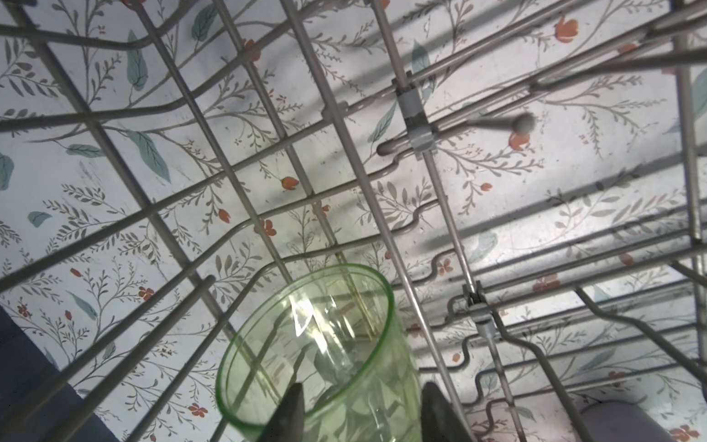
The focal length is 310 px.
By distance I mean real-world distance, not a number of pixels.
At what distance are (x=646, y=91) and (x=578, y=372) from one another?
0.183 metres

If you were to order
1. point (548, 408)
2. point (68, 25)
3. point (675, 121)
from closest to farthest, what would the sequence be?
point (675, 121) < point (68, 25) < point (548, 408)

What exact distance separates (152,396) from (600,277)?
0.399 m

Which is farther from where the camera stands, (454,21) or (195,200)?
(195,200)

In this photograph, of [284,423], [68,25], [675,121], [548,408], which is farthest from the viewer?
[548,408]

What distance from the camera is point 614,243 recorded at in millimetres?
187

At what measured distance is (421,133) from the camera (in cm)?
14.1

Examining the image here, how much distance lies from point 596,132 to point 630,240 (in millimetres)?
70

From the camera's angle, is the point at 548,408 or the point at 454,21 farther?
the point at 548,408

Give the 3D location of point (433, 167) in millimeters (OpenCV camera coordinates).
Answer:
(40, -25, 151)

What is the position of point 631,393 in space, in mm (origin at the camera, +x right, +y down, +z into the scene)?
(210, 122, 224)

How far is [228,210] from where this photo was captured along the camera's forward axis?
221 millimetres

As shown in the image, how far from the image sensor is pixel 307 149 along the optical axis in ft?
0.647

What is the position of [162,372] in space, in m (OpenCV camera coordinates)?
(-0.181, 0.134, 0.293)

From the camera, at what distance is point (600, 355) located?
0.711ft

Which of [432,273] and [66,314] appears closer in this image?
[432,273]

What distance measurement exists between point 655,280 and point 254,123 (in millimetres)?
273

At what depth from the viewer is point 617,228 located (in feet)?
0.603

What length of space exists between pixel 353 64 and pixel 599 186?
0.519 ft

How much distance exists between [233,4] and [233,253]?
0.150m

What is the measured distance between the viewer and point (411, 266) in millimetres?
214

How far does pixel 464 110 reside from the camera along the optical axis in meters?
0.167

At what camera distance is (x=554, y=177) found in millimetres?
179
